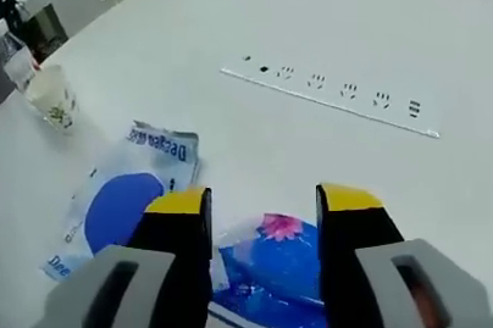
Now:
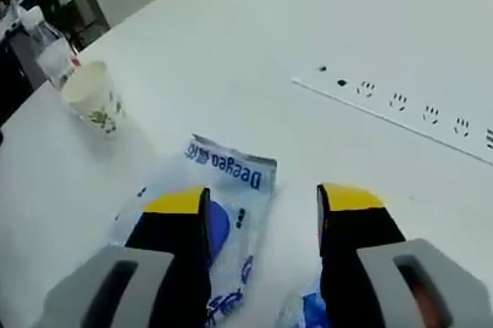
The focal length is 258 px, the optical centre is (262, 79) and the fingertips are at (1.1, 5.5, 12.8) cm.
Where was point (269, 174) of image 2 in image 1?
[192, 147]
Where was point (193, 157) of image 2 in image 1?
[134, 140]
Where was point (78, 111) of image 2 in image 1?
[41, 111]
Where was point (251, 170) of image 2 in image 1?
[178, 144]
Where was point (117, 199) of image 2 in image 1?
[72, 181]
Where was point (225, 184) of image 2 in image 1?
[159, 160]
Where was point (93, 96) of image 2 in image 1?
[50, 94]
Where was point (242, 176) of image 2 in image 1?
[171, 150]
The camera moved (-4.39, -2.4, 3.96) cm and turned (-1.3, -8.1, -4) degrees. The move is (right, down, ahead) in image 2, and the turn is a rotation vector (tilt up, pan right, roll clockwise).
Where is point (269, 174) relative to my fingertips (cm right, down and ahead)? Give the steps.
In image 1: (192, 147)
Lens distortion: too large to triangulate
Estimated depth ≈ 20.5 cm
Right of the camera ≈ 0.6 cm
Down from the camera ≈ 8.0 cm
Offset = (right, down, depth) - fingertips = (0.6, 8.0, 20.5) - (1.1, 5.5, 12.8) = (-0.5, 2.5, 7.7) cm
Between the fingers? no
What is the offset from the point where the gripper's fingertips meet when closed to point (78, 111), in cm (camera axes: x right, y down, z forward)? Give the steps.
In image 1: (41, 111)
Lens distortion: too large to triangulate
Estimated depth ≈ 23.9 cm
Right of the camera ≈ -21.0 cm
Down from the camera ≈ 3.7 cm
Offset = (right, down, depth) - fingertips = (-21.0, 3.7, 23.9) - (1.1, 5.5, 12.8) = (-22.1, -1.8, 11.1) cm
Between the fingers? no
